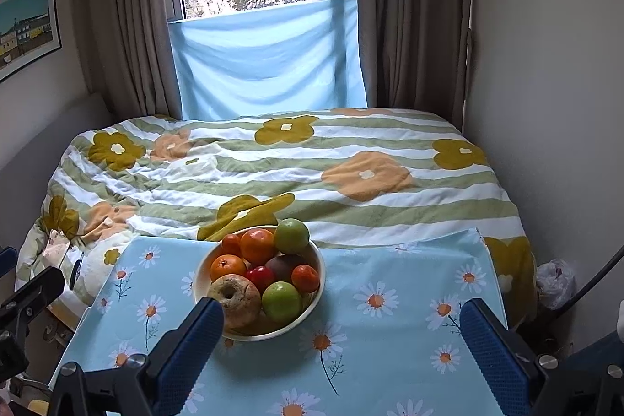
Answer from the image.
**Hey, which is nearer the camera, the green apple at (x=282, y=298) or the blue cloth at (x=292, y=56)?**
the green apple

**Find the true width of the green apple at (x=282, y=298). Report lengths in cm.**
5.0cm or so.

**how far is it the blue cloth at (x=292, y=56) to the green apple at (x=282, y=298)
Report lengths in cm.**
I'd say 144.6cm.

